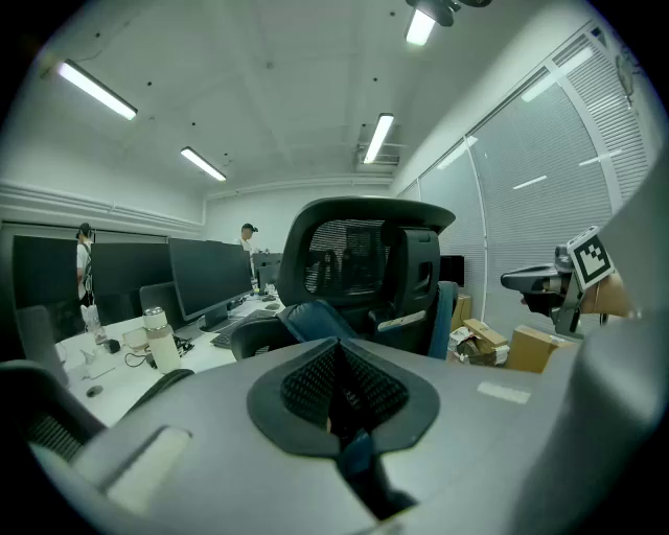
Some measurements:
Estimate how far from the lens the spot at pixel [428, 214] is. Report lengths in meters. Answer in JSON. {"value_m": 0.18}
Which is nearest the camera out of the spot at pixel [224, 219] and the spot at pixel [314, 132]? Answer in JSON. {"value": "spot at pixel [314, 132]"}
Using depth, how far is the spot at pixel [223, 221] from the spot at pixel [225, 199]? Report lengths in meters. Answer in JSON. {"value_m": 0.54}
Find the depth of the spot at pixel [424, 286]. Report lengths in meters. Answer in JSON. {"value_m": 0.19}
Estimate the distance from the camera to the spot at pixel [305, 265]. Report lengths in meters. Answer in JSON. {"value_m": 0.21}
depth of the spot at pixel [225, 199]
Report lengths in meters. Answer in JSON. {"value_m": 3.15}
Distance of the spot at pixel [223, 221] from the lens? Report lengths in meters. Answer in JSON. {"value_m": 3.17}
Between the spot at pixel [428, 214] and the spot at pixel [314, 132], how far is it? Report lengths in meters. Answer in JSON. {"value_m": 3.11}
